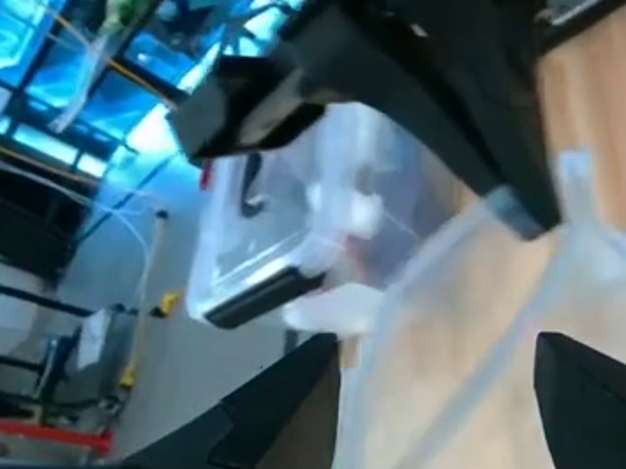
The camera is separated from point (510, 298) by 0.426m.
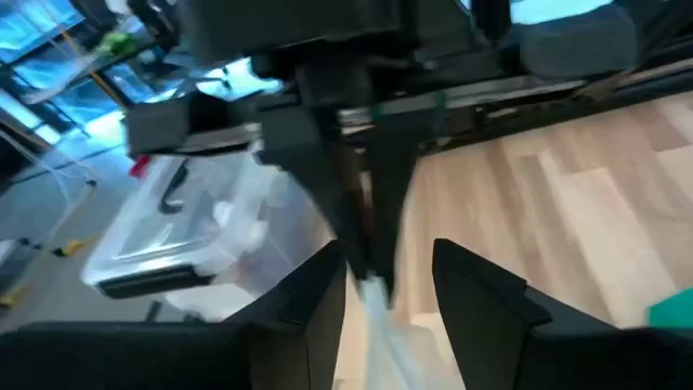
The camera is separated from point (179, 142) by 0.145m.
